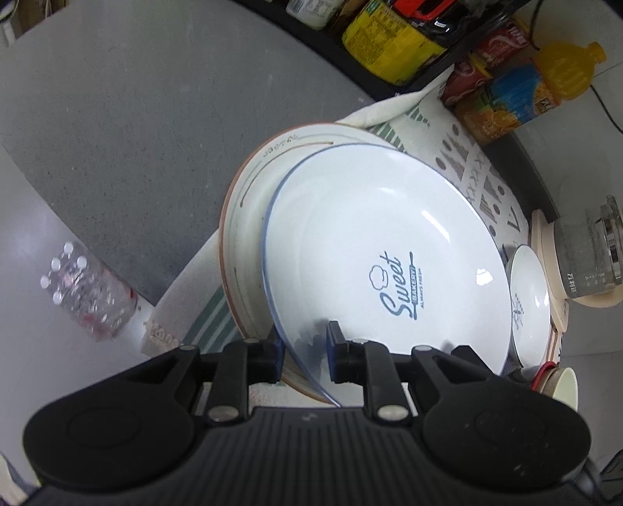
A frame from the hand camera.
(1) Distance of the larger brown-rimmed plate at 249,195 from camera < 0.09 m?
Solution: No
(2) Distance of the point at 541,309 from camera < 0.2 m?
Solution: No
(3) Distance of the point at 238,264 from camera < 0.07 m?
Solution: No
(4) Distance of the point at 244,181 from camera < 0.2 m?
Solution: Yes
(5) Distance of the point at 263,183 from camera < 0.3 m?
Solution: Yes
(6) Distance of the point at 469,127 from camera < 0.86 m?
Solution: Yes
